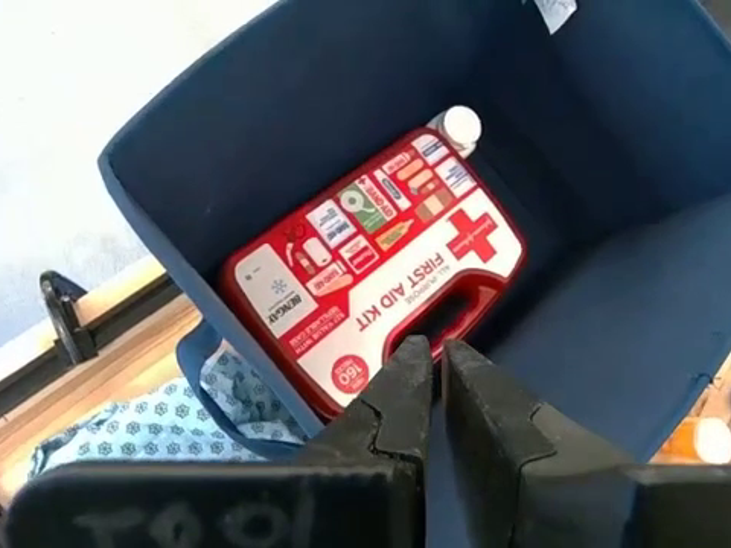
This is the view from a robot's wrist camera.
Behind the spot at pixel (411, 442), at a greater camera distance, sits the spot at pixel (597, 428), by 0.229 meters.
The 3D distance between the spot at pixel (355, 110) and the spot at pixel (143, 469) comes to 0.360 meters.
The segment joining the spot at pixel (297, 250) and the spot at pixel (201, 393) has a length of 0.177 meters.
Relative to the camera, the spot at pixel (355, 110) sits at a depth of 0.370 meters.
